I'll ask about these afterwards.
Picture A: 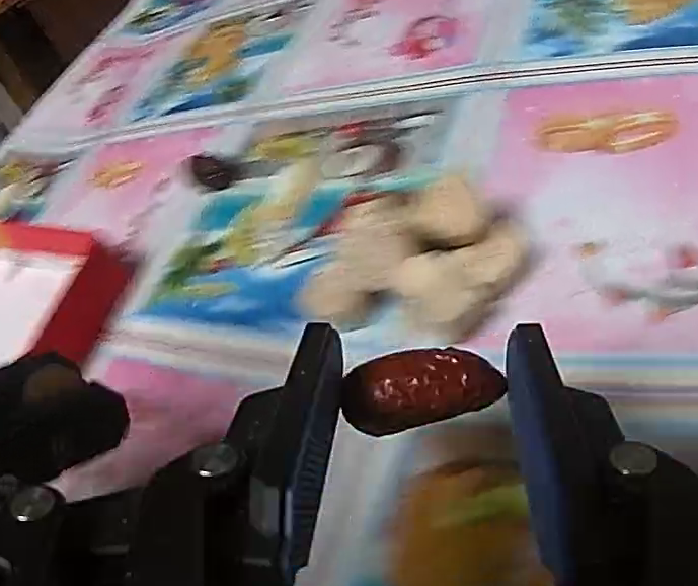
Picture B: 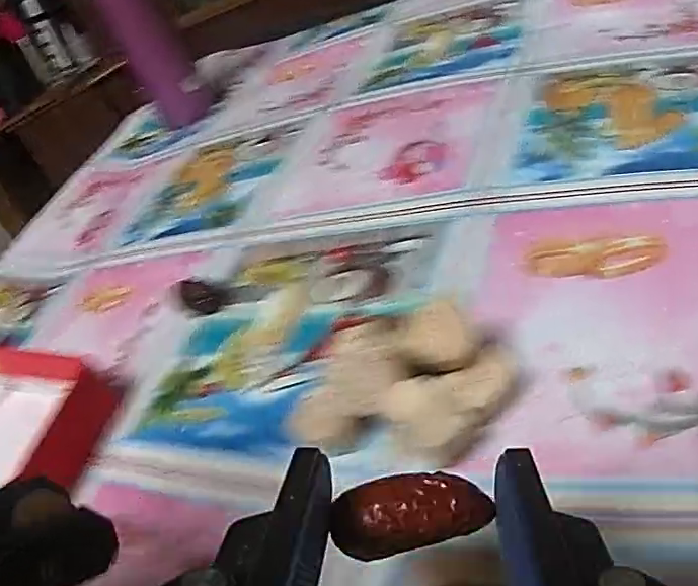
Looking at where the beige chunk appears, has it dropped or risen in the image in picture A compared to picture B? risen
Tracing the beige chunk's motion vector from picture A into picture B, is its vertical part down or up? down
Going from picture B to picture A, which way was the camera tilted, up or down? down
